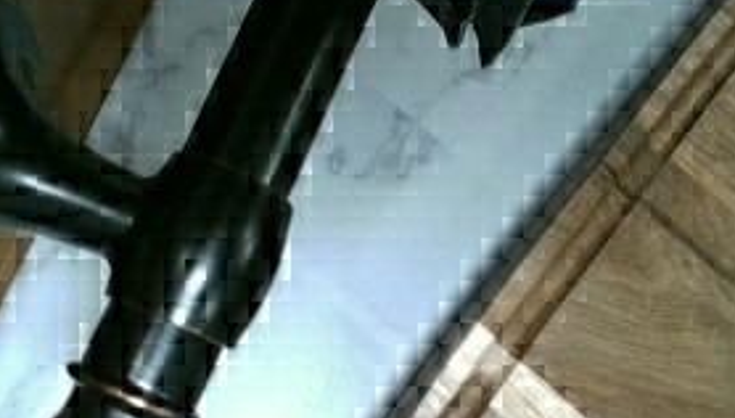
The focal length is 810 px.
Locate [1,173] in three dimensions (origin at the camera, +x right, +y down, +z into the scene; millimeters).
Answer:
(-55, -5, 119)

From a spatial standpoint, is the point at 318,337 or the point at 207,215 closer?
the point at 207,215

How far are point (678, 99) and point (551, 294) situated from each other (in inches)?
2.72

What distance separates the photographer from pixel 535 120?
0.801ft

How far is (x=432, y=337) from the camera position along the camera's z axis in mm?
229

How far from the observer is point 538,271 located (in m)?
0.224

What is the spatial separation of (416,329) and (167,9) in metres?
0.113

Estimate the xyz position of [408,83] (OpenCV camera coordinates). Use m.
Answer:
(0.012, -0.037, 0.239)

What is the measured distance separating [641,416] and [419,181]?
0.086 meters

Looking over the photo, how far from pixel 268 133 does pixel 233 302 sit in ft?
0.093

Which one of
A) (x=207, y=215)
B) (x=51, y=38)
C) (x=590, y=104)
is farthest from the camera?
(x=590, y=104)

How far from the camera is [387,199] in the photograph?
0.232 m

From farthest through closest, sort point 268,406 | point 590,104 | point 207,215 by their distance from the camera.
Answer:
point 590,104, point 268,406, point 207,215

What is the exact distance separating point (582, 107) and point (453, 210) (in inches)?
2.02

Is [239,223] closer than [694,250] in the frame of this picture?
Yes

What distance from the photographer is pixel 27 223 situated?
0.412 ft

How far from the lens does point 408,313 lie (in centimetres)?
22.8

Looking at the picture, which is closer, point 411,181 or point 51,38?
point 51,38

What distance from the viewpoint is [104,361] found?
127 millimetres

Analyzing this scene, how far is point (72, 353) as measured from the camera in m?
0.211

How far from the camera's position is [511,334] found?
220mm

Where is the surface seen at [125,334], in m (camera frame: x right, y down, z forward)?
(-0.038, 0.020, 0.127)

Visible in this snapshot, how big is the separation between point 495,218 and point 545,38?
0.190ft
